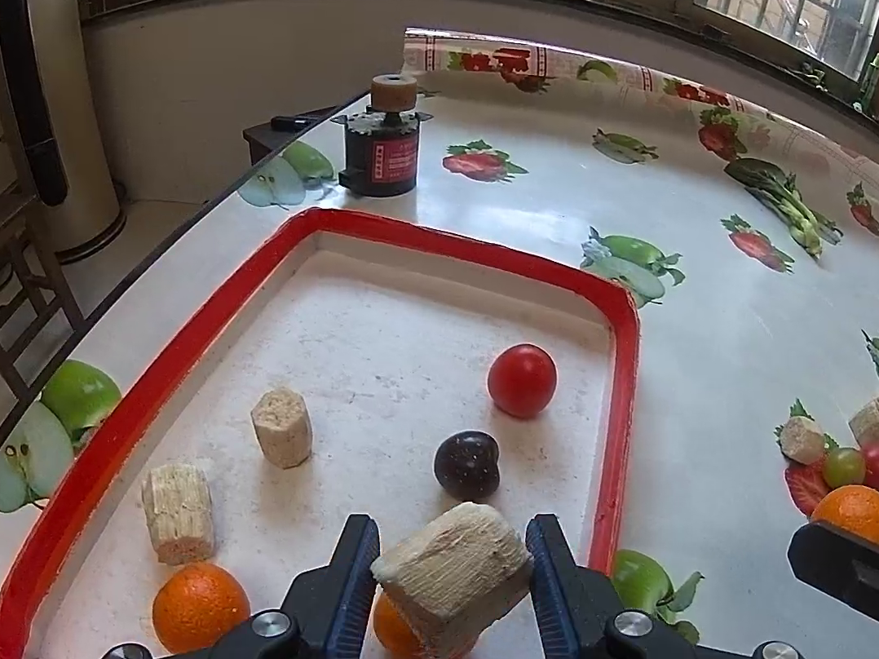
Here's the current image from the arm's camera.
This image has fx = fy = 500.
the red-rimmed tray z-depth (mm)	284
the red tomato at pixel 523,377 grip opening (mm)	30
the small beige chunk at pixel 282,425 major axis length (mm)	33
